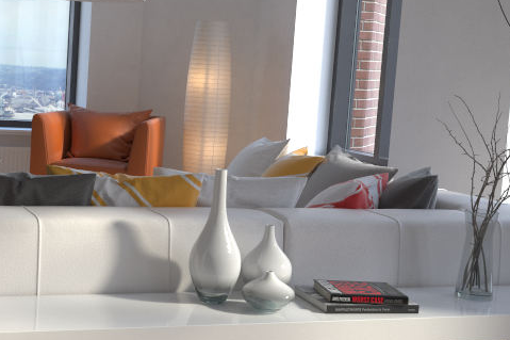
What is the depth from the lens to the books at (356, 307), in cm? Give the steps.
Edge pixels: (295, 293), (417, 313)
True size across the line of sight: about 38.3 cm
Apparent size = sqrt((417 - 295)^2 + (313 - 293)^2) = 124 px
Focal length: about 940 px
Distance from the camera = focal length * true size / apparent size = 940 * 38.3 / 124 = 290.3 cm
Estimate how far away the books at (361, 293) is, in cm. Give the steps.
Edge pixels: (316, 290), (405, 294)
True size across the line of sight: about 27.1 cm
Apparent size = sqrt((405 - 316)^2 + (294 - 290)^2) = 89 px
Distance from the camera = focal length * true size / apparent size = 940 * 27.1 / 89 = 286.2 cm
